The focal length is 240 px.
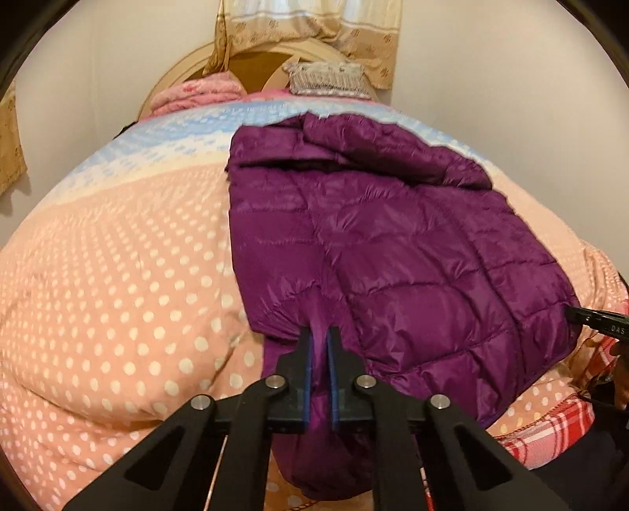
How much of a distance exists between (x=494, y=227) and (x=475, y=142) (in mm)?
1671

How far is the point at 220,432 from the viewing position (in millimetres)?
61

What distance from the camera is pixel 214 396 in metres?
0.121

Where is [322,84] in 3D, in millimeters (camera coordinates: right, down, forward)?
(37, -1215, 1240)

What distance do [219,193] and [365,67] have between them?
1.913m

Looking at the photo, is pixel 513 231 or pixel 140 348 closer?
pixel 140 348

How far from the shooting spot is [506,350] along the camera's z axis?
5.30 inches

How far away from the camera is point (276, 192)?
0.247m

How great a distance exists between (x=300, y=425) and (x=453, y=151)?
560mm

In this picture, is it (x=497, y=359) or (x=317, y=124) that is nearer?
(x=497, y=359)

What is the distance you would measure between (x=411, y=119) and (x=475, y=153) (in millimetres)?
422

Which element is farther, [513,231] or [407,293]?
[513,231]

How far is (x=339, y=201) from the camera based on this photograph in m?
0.239

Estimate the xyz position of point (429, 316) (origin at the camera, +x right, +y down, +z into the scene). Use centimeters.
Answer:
(7.6, 3.2, 15.0)

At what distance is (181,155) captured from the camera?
40.0cm

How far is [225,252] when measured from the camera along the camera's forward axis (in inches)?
7.73

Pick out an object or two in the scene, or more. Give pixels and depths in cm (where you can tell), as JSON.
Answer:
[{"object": "headboard", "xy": [185, 67]}, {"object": "purple quilted jacket", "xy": [393, 252], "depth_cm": 18.9}, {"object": "pink polka-dot bedspread", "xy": [118, 283], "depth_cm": 16.2}]

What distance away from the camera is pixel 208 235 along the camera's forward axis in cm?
21.4
